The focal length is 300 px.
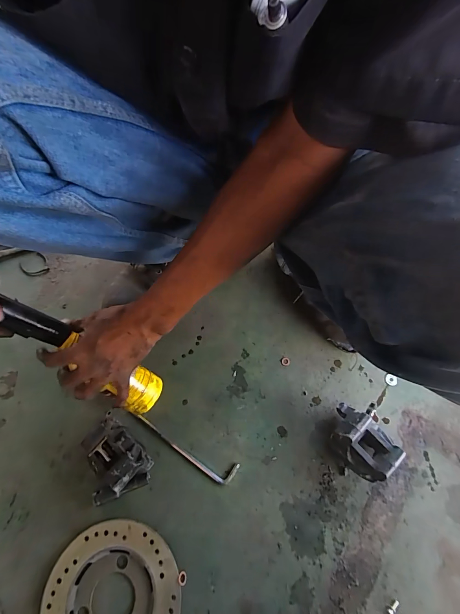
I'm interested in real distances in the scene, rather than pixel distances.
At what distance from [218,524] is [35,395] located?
35.5 centimetres

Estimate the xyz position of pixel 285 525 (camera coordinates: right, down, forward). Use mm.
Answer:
(77, 305, 425)

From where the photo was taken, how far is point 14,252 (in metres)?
0.624

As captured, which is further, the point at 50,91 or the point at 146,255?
the point at 146,255

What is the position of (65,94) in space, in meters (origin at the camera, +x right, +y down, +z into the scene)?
(-0.116, -0.151, 0.216)

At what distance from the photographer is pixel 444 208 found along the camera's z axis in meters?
0.150

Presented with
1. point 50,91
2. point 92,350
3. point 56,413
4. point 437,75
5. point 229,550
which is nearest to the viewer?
point 437,75

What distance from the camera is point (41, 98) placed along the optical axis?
0.665 ft

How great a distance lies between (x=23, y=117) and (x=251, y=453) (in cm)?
46.2

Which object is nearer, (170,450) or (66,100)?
(66,100)

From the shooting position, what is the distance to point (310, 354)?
518 mm

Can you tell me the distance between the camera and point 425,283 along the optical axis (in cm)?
14.6

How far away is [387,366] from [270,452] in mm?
325

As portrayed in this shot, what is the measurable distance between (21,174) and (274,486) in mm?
472

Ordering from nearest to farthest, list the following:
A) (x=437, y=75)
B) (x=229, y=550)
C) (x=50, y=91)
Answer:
(x=437, y=75), (x=50, y=91), (x=229, y=550)

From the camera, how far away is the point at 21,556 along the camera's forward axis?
421mm

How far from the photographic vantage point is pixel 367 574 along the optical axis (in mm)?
401

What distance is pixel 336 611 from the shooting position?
389 millimetres

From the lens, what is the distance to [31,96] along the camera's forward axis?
0.643 ft

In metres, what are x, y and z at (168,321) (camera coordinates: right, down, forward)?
(-0.075, 0.017, 0.372)

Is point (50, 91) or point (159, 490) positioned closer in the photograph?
point (50, 91)

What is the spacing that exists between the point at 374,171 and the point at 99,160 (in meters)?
0.214

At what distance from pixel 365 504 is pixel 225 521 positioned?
0.200 m
